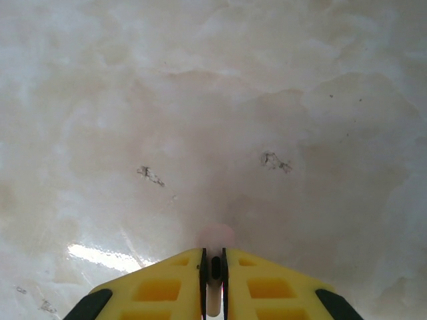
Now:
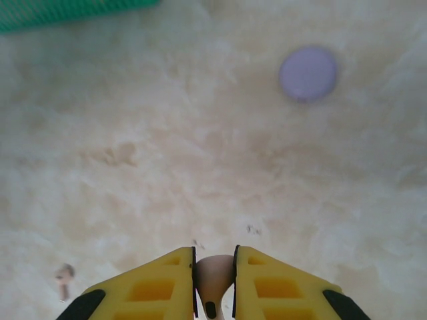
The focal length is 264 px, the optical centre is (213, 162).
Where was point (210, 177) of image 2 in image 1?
[195, 36]
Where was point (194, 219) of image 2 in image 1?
[148, 124]
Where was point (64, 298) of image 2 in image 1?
out of view
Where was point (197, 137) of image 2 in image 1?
out of view
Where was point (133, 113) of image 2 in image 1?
out of view
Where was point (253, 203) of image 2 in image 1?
[285, 104]
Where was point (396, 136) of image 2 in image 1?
out of view
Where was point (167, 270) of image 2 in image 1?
on the gripper
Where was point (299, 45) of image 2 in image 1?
out of view
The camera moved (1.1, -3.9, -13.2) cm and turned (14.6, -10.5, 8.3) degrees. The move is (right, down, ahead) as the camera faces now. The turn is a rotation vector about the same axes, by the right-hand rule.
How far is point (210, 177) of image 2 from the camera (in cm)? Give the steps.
Match in image 1: (195, 36)
Lens distortion: small
Corrected for the turn = (195, 36) rotated by (-14.6, 10.5, -8.3) degrees = (231, 111)
Shift in y = 111 − 177 = -66 px
Pixels from centre = 111 − 162 = -51 px
Depth = (focal length × move down − pixels from centre × move ahead) / shift = (264 × (-3.9) − (-51) × (-13.2)) / (-66) = (-1029.6 − 673.2) / (-66) = -1702.8 / (-66) = 25.8 cm
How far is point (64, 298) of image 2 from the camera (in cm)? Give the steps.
Match in image 1: out of view, so can't triangulate
Estimated depth ≈ 27.3 cm
